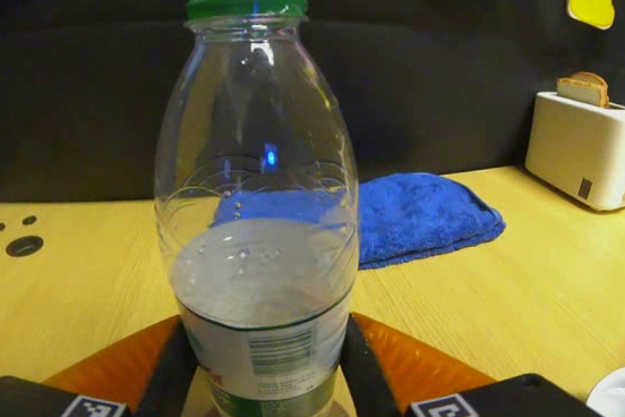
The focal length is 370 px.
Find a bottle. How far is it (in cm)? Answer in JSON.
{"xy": [255, 186], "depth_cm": 8.5}
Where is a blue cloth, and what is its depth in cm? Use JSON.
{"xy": [427, 218], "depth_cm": 34.3}
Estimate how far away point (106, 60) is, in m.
0.354
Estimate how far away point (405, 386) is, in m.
0.079
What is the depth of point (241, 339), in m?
0.091
